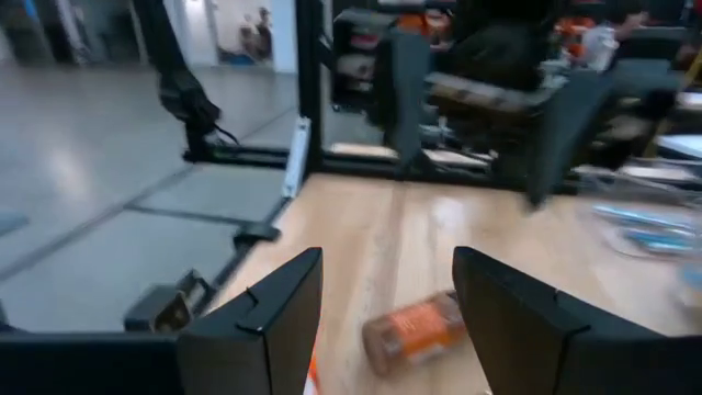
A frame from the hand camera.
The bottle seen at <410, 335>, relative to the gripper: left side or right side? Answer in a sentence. From the hand's current position, the bottle seen at <410, 335> is to the right.
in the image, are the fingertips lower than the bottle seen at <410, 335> No.
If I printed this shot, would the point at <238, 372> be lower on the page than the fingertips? Yes.
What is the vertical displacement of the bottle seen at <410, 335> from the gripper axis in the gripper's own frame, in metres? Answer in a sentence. In the end effector frame, the vertical misalignment between the approach axis and the bottle seen at <410, 335> is 0.148 metres down.
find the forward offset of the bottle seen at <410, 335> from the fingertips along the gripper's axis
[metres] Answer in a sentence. Along the gripper's pointing direction, the bottle seen at <410, 335> lies ahead of the fingertips by 0.133 metres.
